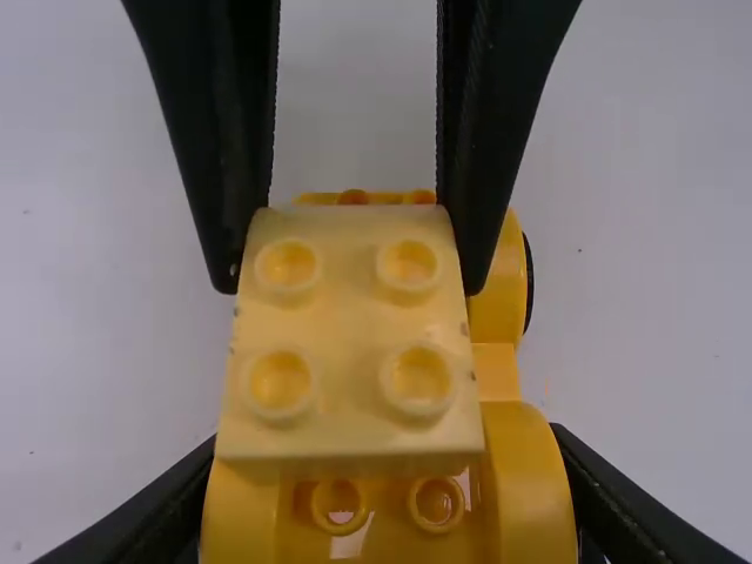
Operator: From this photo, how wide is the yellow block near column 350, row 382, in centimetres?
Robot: I'd put it at 3.3 cm.
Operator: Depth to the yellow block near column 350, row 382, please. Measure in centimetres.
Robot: Approximately 6.0 cm.
